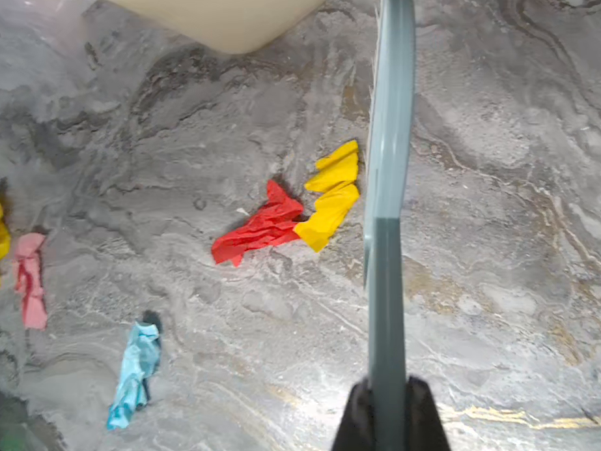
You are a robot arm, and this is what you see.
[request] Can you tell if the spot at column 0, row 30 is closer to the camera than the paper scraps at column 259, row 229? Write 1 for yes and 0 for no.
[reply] 0
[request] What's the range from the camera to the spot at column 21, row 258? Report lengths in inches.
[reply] 21.9 in
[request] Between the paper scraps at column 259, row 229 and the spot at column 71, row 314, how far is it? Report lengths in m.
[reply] 0.251 m
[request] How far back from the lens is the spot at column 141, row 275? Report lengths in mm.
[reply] 488 mm
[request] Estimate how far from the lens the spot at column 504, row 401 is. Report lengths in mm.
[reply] 305 mm
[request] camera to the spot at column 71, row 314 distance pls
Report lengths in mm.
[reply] 536 mm
